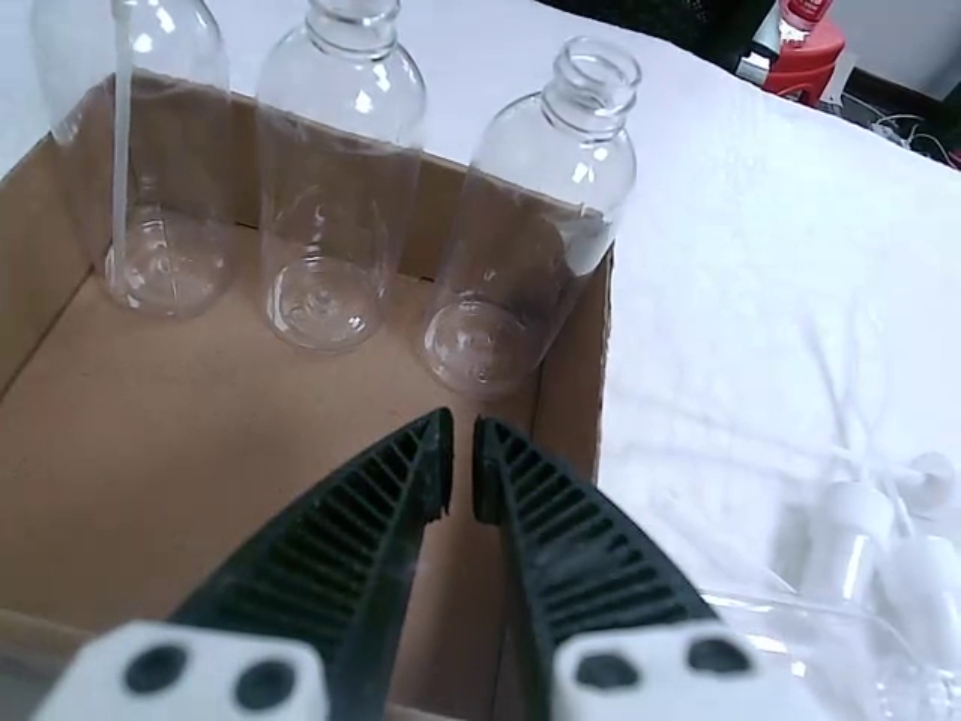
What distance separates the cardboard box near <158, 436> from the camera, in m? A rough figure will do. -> 0.20 m
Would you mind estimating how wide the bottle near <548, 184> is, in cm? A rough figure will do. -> 4 cm
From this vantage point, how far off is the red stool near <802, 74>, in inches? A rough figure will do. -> 56 in
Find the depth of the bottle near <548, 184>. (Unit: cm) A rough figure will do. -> 16 cm
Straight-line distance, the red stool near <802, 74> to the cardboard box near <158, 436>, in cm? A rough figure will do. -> 155 cm
